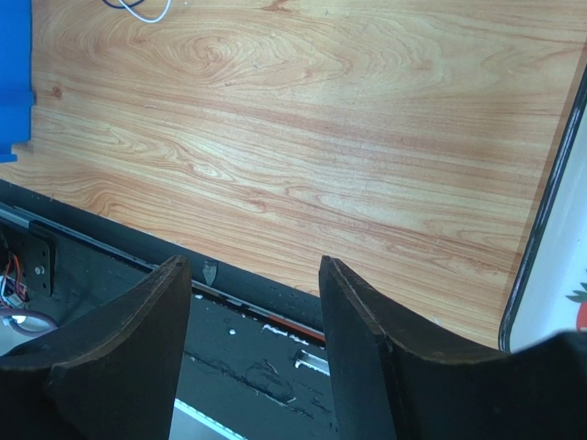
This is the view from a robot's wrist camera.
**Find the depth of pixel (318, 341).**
34.6 centimetres

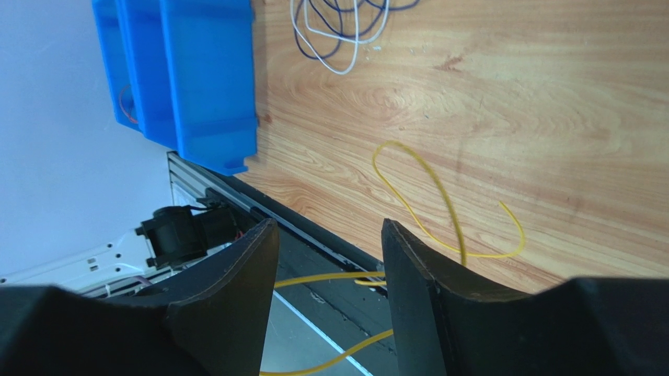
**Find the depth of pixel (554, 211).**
23.1 centimetres

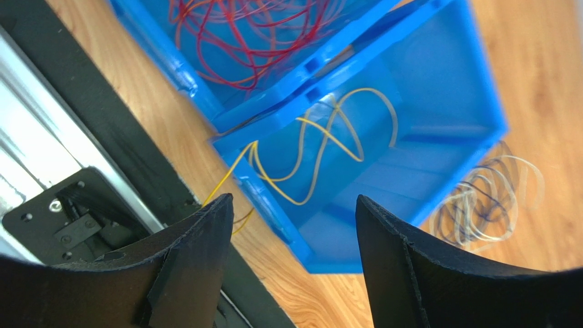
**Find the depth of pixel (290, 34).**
29.3 centimetres

